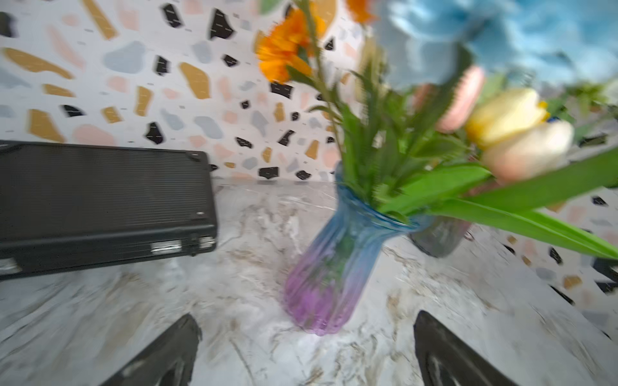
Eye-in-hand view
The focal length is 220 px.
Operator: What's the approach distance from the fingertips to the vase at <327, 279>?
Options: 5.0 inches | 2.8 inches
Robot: 5.0 inches
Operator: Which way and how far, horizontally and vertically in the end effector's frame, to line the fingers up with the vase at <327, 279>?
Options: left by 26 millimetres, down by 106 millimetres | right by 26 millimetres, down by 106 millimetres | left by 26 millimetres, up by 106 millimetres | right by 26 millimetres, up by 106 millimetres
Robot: right by 26 millimetres, down by 106 millimetres
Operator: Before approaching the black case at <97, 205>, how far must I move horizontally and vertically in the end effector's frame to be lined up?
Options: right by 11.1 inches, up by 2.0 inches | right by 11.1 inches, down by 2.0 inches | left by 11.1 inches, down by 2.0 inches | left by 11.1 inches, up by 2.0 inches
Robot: left by 11.1 inches, down by 2.0 inches
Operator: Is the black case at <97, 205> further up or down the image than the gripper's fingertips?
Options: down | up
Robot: up
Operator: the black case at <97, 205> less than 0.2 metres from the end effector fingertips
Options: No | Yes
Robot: No
